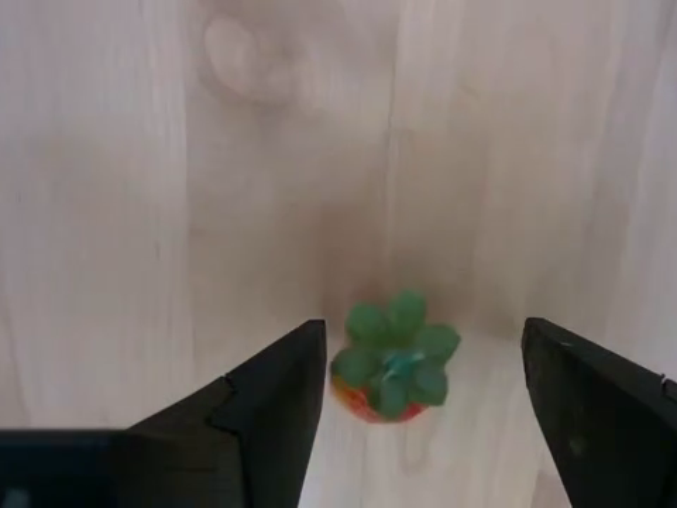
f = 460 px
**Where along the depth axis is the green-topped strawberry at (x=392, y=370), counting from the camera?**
The green-topped strawberry at (x=392, y=370) sits about 100 millimeters away.

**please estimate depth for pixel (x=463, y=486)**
Close to 122 millimeters.

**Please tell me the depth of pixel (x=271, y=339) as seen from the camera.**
Approximately 116 millimeters.

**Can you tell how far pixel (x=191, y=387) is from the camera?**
Its depth is about 122 millimeters.

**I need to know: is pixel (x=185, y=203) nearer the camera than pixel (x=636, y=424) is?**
No

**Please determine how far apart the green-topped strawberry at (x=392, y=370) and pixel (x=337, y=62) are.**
It comes to 68 millimeters.

